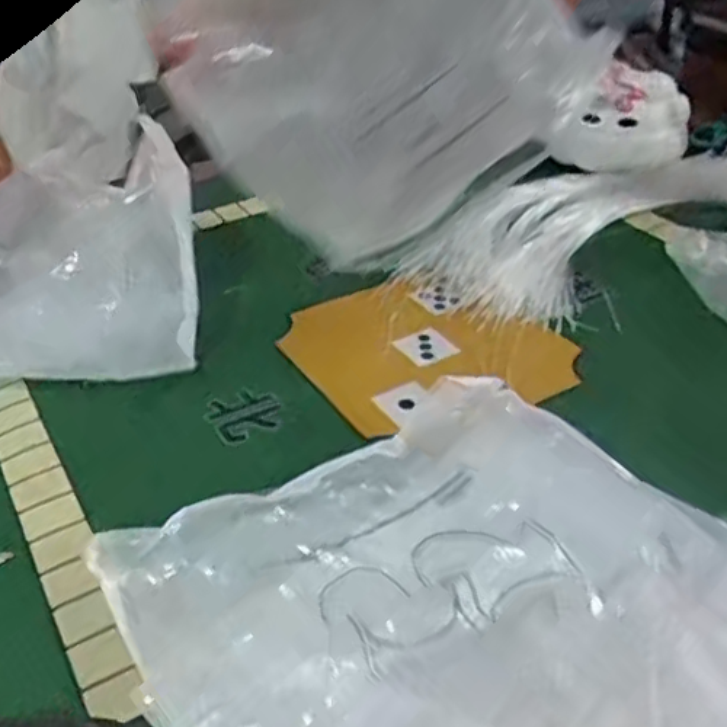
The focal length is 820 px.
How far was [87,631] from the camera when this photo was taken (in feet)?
1.56

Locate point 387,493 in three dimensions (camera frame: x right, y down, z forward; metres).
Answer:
(0.016, 0.088, 0.561)

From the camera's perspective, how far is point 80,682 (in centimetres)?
44.9

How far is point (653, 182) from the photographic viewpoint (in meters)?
1.00

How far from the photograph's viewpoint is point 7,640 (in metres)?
0.48

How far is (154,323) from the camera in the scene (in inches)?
28.05

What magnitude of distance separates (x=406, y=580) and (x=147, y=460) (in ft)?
0.70

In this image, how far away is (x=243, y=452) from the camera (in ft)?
1.99

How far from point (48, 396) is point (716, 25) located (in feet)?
4.04

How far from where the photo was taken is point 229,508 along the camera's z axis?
533mm

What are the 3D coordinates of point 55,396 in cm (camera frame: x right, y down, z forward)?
(-25.1, 2.7, 65.7)

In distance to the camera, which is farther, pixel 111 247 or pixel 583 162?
pixel 583 162

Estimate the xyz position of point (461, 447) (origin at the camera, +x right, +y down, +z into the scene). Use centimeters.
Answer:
(6.6, 5.6, 56.2)

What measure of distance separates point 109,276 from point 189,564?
359mm

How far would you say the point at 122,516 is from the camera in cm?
54.8

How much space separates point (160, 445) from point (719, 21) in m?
1.21

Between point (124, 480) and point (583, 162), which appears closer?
point (124, 480)

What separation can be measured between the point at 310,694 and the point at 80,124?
2.37 meters

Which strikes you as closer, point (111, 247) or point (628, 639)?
point (628, 639)

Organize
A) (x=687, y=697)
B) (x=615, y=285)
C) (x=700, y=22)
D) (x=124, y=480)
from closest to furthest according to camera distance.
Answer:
(x=687, y=697) → (x=124, y=480) → (x=615, y=285) → (x=700, y=22)

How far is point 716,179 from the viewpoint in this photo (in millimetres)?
997

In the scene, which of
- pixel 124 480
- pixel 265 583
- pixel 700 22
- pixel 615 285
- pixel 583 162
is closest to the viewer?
pixel 265 583

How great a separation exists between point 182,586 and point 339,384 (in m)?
0.25
